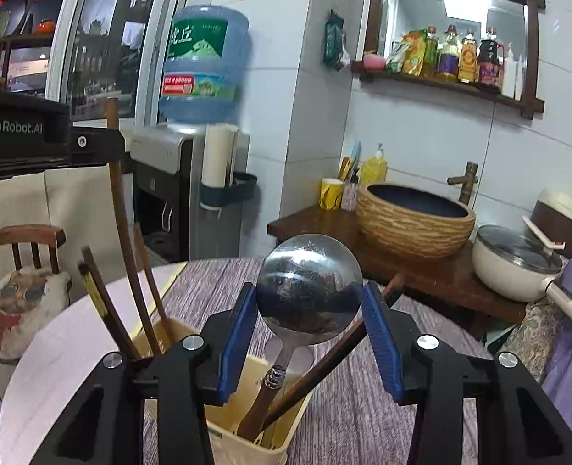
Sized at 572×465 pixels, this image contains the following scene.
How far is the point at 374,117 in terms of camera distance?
1034 mm

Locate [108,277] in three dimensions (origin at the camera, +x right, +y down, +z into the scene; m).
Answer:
(-0.702, 0.185, 0.948)

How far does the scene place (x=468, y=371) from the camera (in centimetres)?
6.3

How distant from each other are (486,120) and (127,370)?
3.765 ft

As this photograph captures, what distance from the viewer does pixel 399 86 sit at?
938 millimetres

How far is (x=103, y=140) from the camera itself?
4.58 inches

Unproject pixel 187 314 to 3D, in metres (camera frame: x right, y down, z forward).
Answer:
(-0.169, 0.140, 0.448)

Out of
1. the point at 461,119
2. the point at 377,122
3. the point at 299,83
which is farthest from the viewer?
the point at 377,122

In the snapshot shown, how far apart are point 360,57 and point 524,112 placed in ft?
2.268

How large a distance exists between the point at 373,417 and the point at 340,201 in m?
0.859

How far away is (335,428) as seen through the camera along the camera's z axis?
0.282 m

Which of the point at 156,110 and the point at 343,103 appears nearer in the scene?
the point at 156,110

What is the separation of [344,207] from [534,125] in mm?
831

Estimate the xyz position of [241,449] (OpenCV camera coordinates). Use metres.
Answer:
(-0.033, 0.145, 0.145)

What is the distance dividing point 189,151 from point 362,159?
2.306 ft

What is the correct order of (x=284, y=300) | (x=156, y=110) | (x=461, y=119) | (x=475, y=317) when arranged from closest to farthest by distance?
(x=284, y=300), (x=475, y=317), (x=461, y=119), (x=156, y=110)

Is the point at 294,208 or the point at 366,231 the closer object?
the point at 366,231

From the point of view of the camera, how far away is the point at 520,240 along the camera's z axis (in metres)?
0.583

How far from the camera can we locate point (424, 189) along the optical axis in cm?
99.4

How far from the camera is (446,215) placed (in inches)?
33.53

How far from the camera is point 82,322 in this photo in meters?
0.365

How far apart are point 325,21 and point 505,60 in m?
0.646

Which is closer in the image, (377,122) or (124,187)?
(124,187)
